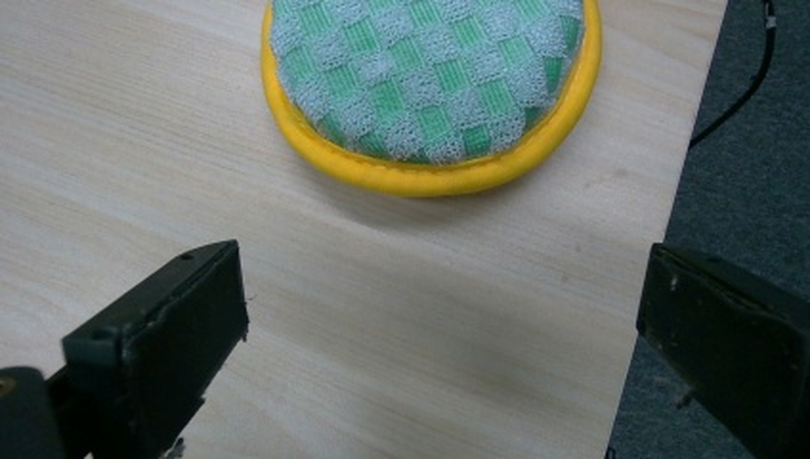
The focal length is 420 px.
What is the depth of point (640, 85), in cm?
15.3
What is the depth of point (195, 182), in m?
0.15
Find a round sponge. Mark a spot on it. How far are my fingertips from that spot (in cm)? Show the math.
Where the fingertips would meet: pixel (437, 253), depth ≈ 11.2 cm
Round sponge: pixel (428, 90), depth ≈ 12.4 cm
Ahead = object depth - fingertip depth = 12.4 - 11.2 = 1.2 cm
Right of the fingertips ≈ -0.2 cm
Down from the fingertips ≈ -4.8 cm
Straight-line distance = √(ahead² + right² + down²) = √(1.2² + (-0.2)² + (-4.8)²) = 5.0 cm
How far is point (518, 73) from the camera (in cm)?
12.2
